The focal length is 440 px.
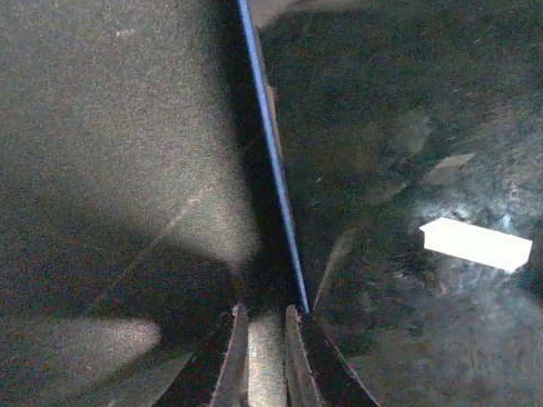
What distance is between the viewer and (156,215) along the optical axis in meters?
0.089

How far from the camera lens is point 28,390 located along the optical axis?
0.080 metres

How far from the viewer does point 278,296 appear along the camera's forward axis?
109mm

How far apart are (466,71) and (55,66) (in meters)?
0.107

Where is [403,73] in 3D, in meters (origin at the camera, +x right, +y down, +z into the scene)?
(0.035, -0.035, 0.116)

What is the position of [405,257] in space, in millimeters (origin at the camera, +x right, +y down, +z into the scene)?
(37, 15, 121)

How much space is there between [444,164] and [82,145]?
3.73 inches

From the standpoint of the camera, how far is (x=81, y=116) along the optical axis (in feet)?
0.258

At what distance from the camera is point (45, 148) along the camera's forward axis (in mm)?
76

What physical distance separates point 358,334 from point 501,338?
0.049 metres

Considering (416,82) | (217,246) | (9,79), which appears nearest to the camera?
(9,79)

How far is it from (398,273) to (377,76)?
0.174ft

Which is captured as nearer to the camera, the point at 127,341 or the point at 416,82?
the point at 127,341

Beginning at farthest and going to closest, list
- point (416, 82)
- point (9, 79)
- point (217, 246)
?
point (416, 82), point (217, 246), point (9, 79)

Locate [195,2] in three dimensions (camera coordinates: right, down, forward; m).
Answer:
(-0.016, -0.041, 0.087)

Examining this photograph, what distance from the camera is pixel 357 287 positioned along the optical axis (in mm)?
115

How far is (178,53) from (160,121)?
0.047ft

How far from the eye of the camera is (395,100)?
0.116 meters

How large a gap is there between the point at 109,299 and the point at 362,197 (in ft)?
0.214

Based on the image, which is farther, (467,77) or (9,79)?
(467,77)

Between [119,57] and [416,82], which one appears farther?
[416,82]

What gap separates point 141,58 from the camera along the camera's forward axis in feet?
0.272

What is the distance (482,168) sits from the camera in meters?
0.127
